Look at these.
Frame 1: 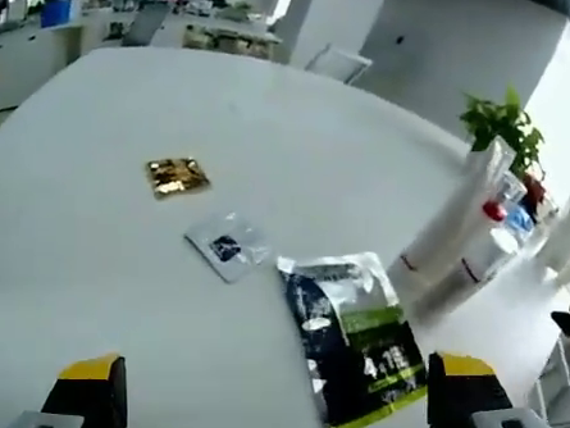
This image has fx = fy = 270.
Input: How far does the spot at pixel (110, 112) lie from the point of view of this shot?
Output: Roughly 13.7 inches.
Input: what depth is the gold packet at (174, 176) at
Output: Roughly 11.1 inches.
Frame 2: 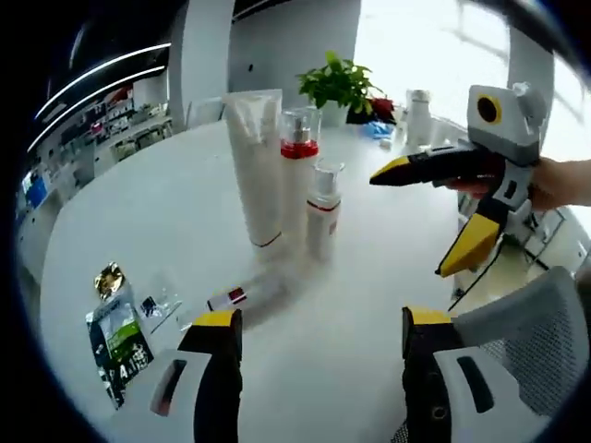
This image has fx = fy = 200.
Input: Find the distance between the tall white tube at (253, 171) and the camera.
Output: Roughly 5.9 inches.
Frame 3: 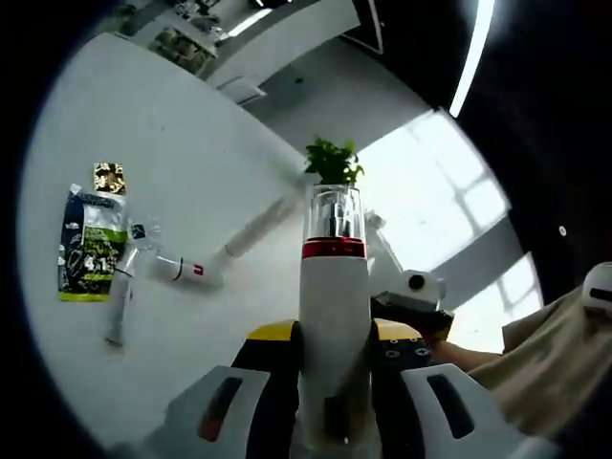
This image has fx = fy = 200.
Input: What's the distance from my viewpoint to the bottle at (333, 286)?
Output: Roughly 3.7 inches.
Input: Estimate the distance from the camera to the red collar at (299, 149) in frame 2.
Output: Roughly 7.1 inches.
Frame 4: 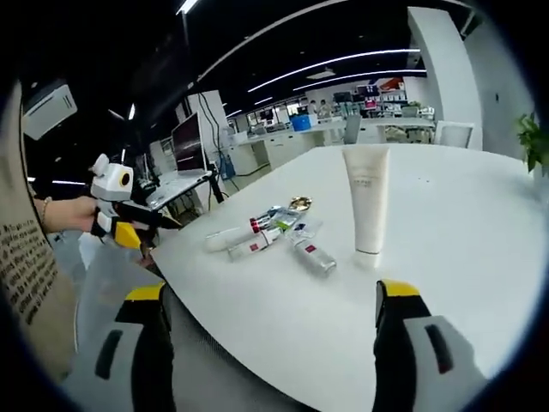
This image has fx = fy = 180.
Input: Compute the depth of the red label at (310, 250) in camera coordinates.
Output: Roughly 11.4 inches.
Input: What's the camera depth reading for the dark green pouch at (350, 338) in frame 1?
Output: Roughly 8.0 inches.
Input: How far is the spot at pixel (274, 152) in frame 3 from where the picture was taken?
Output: Roughly 40.5 inches.
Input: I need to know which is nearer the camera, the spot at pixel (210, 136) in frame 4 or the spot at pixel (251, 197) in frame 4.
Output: The spot at pixel (251, 197) in frame 4.
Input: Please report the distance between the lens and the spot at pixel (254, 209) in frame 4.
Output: Roughly 22.4 inches.
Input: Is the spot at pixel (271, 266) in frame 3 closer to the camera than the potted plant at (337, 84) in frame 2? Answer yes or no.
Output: Yes.
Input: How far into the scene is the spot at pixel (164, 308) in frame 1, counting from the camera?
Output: Roughly 6.9 inches.
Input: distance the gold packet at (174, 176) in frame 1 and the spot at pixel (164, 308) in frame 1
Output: Roughly 6.2 inches.
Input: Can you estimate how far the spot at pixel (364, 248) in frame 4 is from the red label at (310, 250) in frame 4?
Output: Roughly 3.6 inches.
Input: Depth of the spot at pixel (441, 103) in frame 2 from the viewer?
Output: Roughly 56.1 inches.
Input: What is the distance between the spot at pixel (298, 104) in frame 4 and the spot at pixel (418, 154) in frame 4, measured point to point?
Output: Roughly 210.6 inches.
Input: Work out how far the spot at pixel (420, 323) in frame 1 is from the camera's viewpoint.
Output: Roughly 9.7 inches.
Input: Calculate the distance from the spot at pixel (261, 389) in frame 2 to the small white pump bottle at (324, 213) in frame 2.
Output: Roughly 7.0 inches.
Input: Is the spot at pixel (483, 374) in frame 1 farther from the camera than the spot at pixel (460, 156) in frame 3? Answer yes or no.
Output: No.
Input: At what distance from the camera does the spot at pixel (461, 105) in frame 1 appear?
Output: Roughly 79.4 inches.
